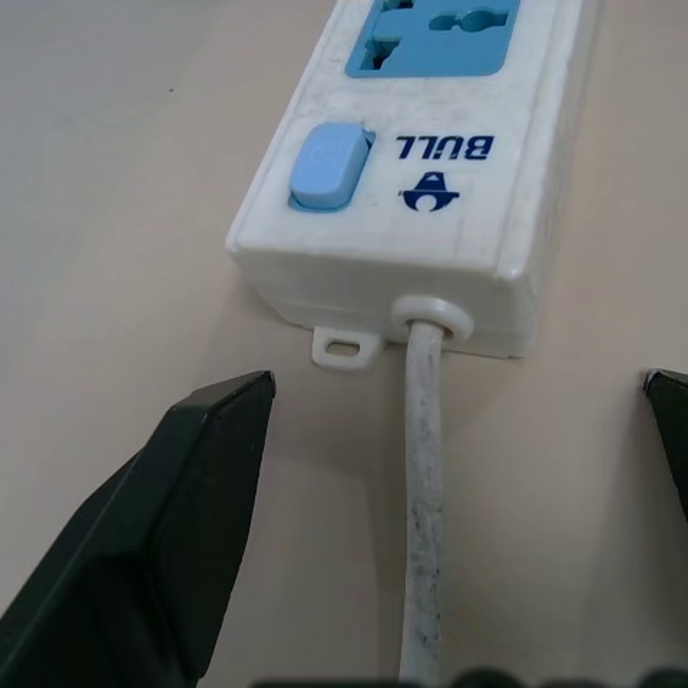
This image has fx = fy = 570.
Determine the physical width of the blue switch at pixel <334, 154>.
0.011 m

